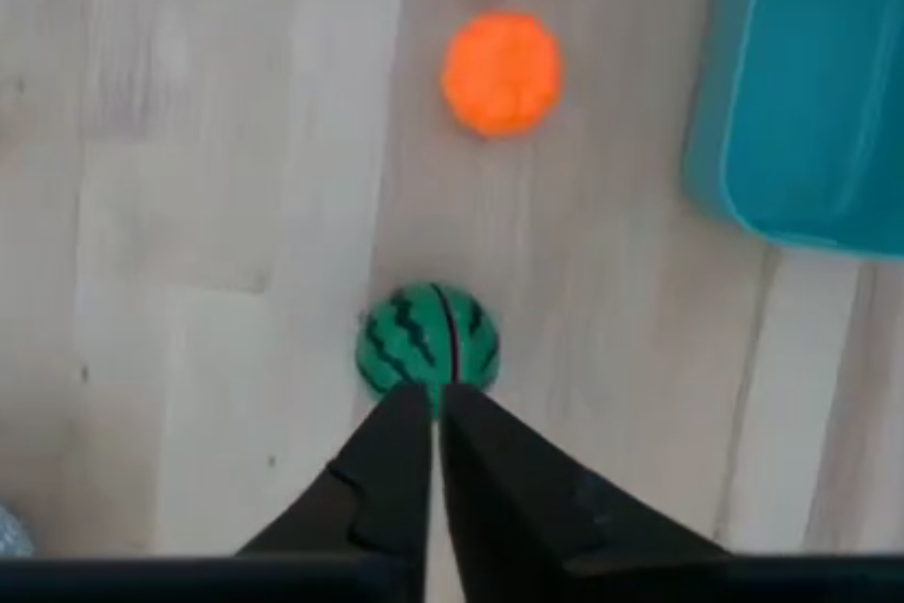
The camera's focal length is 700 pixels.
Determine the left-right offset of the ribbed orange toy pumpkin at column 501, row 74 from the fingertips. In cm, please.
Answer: Right 4.2 cm
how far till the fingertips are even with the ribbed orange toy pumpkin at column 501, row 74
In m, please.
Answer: Approx. 0.207 m
